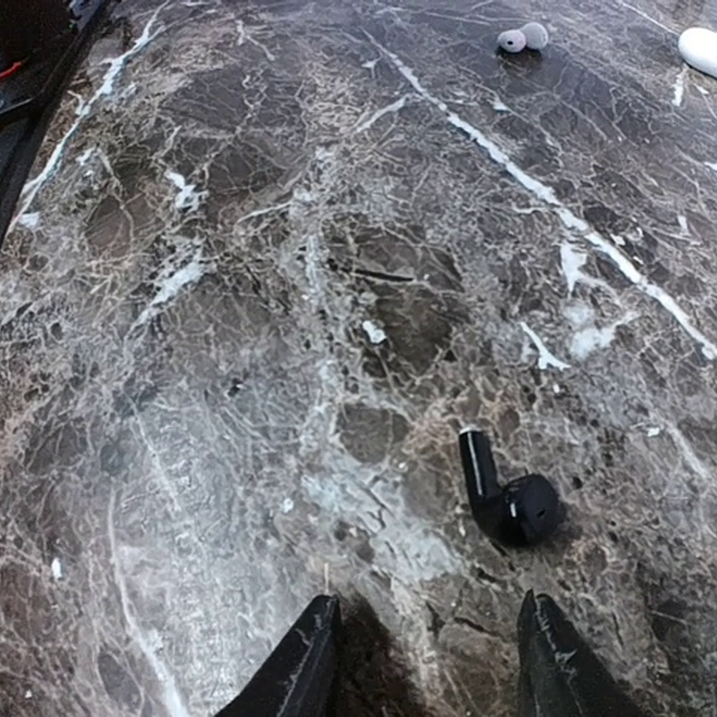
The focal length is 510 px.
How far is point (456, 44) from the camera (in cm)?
24.2
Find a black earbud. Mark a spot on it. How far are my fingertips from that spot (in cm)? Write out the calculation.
Where the fingertips would meet: at (431, 619), depth ≈ 9.4 cm
Black earbud: at (522, 511), depth ≈ 10.0 cm
Forward = object depth − fingertip depth = 10.0 − 9.4 = 0.6 cm
Right of the fingertips ≈ 1.8 cm
Down from the fingertips ≈ -2.1 cm
Distance = √(forward² + right² + down²) = √(0.6² + 1.8² + (-2.1)²) = 2.8 cm
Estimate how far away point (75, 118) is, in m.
0.201
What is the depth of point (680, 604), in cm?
10.1
